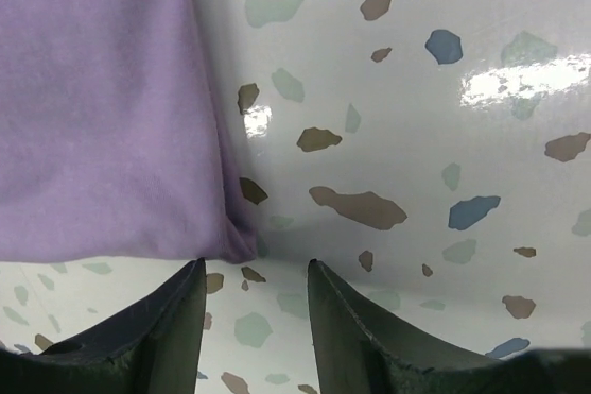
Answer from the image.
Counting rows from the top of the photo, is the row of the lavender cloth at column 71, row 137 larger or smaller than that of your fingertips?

The row number is smaller for the lavender cloth at column 71, row 137.

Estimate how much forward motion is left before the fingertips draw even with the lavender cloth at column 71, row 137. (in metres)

About 0.029 m.

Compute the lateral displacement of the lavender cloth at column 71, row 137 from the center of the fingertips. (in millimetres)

Roughly 62 mm to the left.

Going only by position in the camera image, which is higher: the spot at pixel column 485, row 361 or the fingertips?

The fingertips are higher in the camera image.

